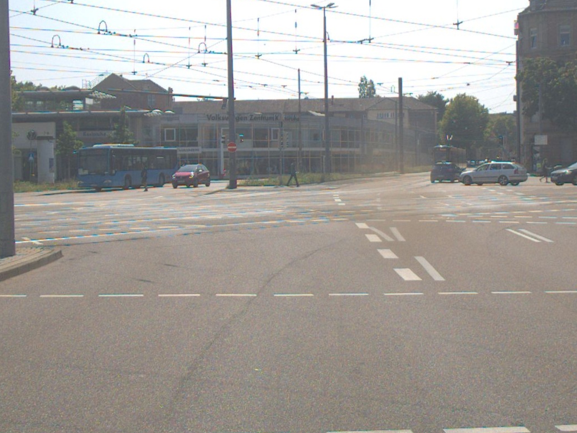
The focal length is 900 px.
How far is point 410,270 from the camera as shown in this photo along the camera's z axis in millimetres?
13514

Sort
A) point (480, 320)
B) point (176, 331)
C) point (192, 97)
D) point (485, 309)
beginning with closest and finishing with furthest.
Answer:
point (176, 331) < point (480, 320) < point (485, 309) < point (192, 97)

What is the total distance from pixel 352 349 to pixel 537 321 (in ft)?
8.25

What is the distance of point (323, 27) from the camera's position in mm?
76216

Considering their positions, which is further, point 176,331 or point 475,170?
point 475,170

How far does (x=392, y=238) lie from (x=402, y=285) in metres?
6.78

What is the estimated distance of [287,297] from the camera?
35.6 ft

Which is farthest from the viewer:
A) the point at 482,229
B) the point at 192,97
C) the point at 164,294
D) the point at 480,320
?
the point at 192,97

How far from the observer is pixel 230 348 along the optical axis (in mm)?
7742

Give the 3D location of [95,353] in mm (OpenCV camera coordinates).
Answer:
(-1587, 1065, 7465)

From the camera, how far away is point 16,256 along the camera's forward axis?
1413 cm

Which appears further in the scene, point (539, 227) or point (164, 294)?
point (539, 227)

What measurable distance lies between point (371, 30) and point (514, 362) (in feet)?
82.8

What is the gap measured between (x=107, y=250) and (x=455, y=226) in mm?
9140

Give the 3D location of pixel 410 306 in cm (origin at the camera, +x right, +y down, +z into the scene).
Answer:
(137, 97, 1019)

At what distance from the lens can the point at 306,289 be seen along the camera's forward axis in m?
11.5

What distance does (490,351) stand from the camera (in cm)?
766

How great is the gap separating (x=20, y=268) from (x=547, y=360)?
7.98m

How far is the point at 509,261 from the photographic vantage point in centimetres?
1485

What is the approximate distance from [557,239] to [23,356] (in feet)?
44.9

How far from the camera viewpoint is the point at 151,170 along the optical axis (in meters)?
66.7

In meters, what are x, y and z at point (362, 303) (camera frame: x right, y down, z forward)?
(0.85, 0.95, 10.40)

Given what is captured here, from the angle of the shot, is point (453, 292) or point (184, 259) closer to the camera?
point (453, 292)
